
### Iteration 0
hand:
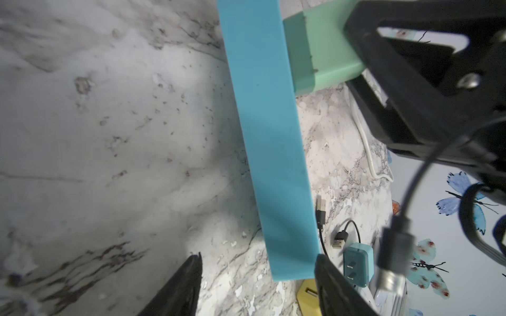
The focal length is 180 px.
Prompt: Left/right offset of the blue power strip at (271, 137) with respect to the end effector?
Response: 0.3 inches to the right

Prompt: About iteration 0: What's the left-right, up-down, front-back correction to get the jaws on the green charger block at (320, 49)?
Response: 1.4 inches to the right, 3.7 inches up, 2.1 inches forward


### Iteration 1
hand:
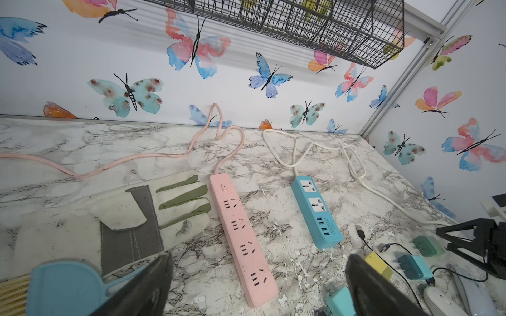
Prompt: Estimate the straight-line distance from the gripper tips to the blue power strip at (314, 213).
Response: 12.3 inches

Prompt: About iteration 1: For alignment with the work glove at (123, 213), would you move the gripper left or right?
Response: Left

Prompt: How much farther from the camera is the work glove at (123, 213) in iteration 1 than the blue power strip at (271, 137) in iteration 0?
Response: 7.6 inches

